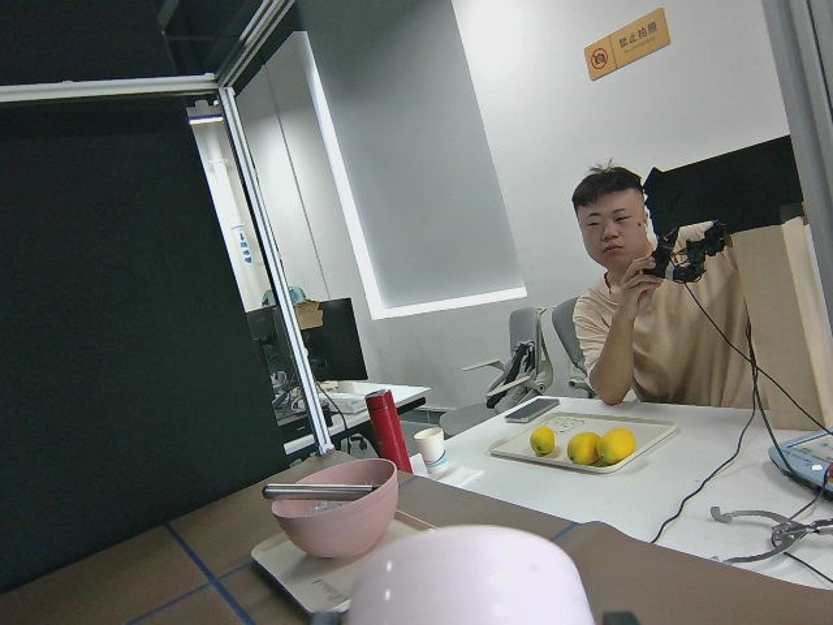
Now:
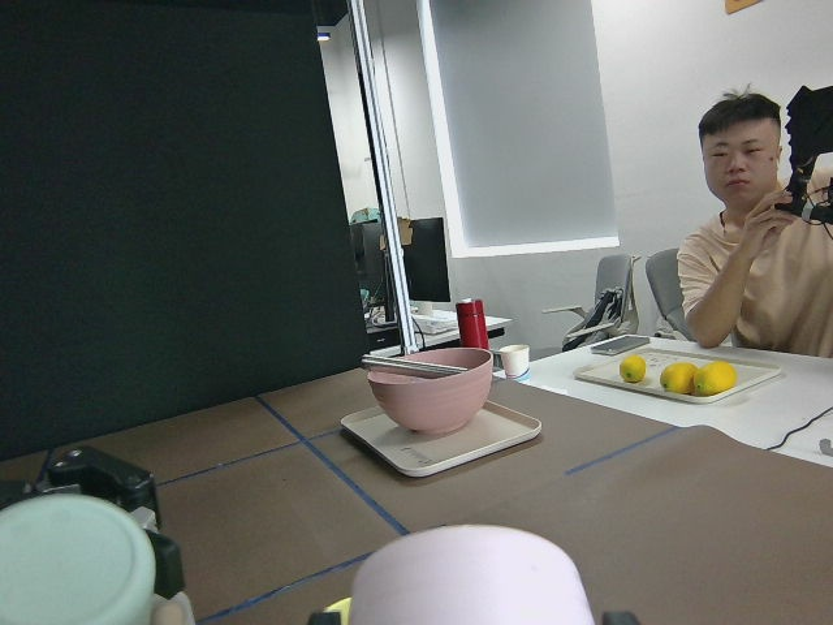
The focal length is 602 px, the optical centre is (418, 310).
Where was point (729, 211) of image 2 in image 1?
[611, 273]
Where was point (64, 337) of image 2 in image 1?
out of view
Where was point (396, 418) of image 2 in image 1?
[305, 548]
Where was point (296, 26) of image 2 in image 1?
[170, 144]
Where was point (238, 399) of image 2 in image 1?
[148, 529]
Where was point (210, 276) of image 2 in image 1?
[104, 406]
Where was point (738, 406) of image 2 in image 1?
[640, 472]
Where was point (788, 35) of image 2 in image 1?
[647, 97]
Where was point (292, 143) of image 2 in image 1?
[181, 258]
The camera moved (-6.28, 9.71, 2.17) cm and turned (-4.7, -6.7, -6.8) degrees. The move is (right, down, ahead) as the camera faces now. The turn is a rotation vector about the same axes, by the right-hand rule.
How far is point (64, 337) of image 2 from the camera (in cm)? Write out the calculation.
Match in image 1: out of view, so can't triangulate
Estimated depth ≈ 118.2 cm
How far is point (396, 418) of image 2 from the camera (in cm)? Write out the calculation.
Match in image 1: (305, 548)
Lens distortion: small
With the camera's turn undone = (305, 548) rotated by (4.7, 6.7, 6.8) degrees = (355, 479)
Shift in y = 479 - 418 = 61 px
Pixels from centre = 479 - 310 = 169 px
Depth = (focal length * move down - pixels from centre * move ahead) / shift = (602 * 9.71 - 169 * 2.17) / 61 = (5845.42 - 366.73) / 61 = 5478.69 / 61 = 89.8 cm
